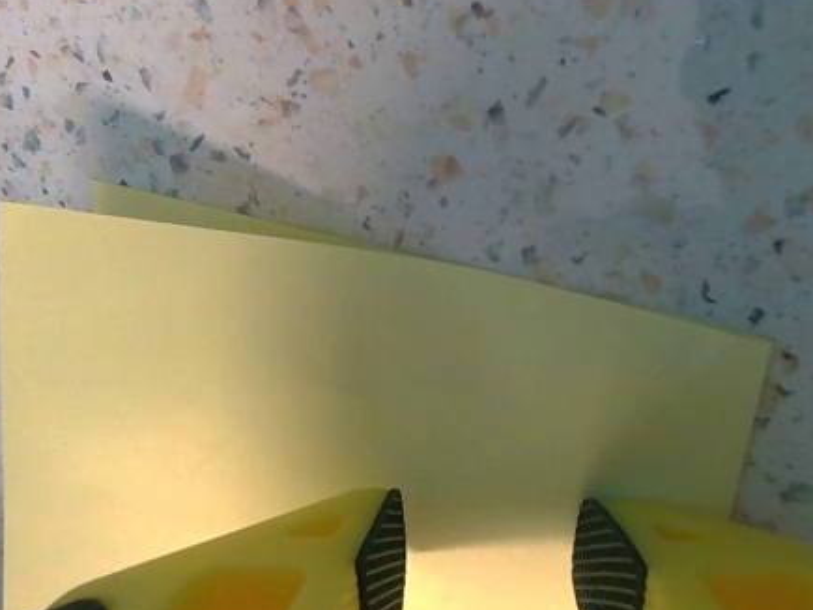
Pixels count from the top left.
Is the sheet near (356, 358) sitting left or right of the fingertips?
Left.

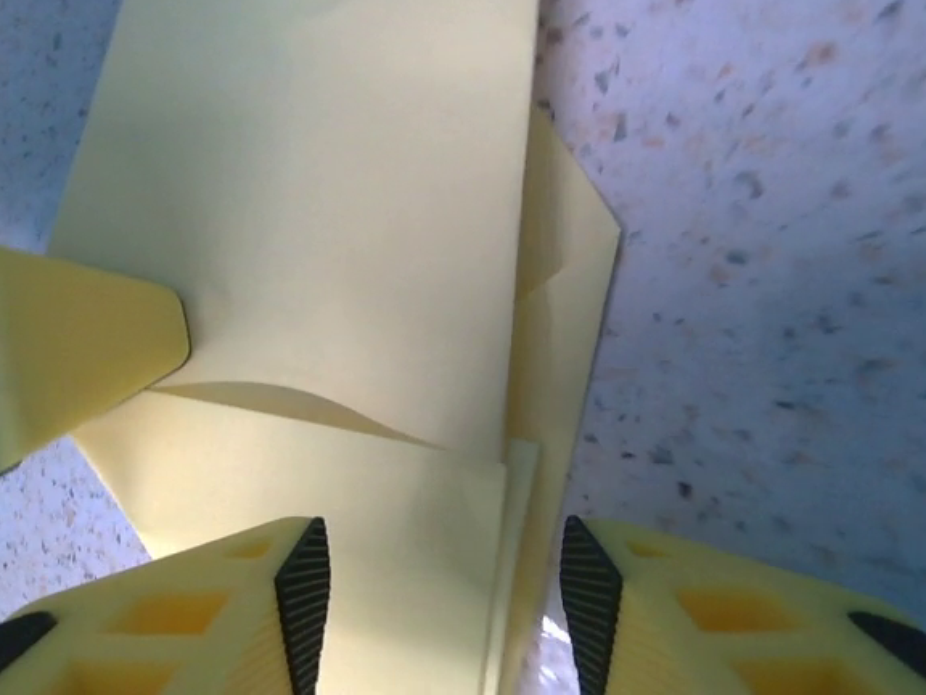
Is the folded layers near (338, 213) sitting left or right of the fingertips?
Left.

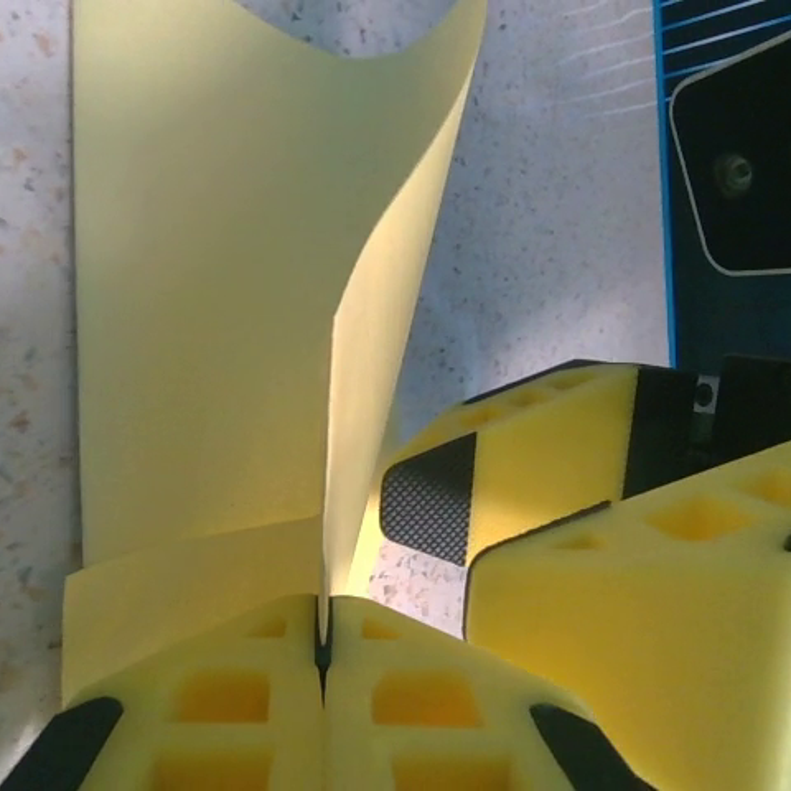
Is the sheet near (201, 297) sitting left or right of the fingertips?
Left.

